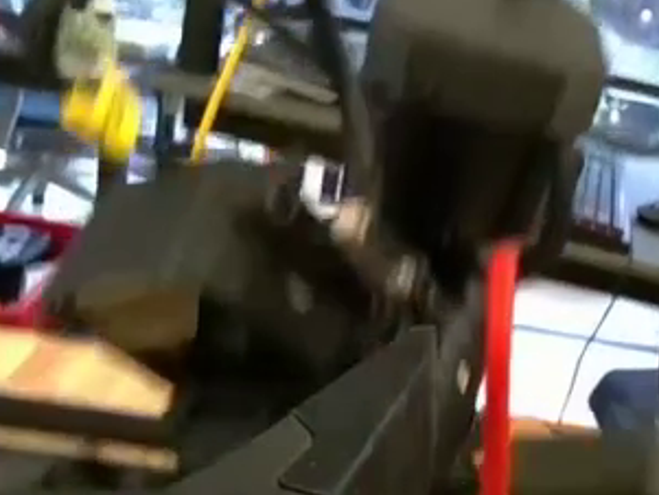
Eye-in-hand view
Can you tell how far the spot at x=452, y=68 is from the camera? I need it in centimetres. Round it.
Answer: 16cm.
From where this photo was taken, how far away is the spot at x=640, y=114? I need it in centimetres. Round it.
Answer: 308cm.
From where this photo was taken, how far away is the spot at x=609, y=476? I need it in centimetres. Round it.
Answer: 11cm.
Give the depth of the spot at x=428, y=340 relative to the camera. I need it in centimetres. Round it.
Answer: 10cm.
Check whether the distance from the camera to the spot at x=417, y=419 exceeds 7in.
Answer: No.
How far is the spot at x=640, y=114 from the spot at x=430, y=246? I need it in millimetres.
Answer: 3275mm.
